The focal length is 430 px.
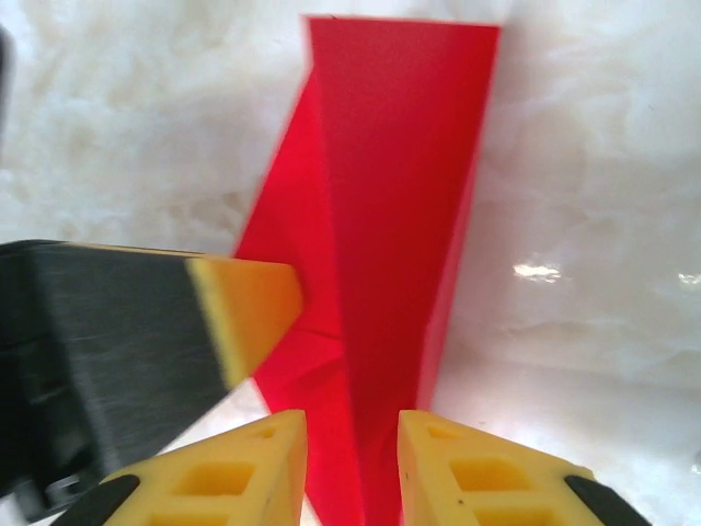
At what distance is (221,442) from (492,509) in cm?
4.5

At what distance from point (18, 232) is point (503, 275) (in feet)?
0.974

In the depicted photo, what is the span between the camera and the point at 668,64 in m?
0.108

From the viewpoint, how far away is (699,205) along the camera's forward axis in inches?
4.15

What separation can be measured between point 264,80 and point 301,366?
0.371 ft

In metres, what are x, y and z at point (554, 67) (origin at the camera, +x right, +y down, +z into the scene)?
(0.058, -0.057, 0.121)

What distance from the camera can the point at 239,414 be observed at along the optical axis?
0.596 ft

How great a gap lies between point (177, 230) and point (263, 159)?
5.8 centimetres

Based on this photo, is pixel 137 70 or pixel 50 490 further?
pixel 137 70

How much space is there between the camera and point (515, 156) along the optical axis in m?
0.126

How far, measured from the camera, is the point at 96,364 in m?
0.093

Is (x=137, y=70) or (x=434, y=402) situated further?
(x=137, y=70)

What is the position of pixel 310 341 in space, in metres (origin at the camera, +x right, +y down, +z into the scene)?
(-0.013, 0.024, 0.142)

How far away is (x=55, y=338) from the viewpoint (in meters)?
0.090

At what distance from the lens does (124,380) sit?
0.095 metres

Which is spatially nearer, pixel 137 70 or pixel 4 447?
pixel 4 447

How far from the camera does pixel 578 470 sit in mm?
65

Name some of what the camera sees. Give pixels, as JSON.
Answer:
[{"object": "raised red ridge", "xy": [394, 197]}]
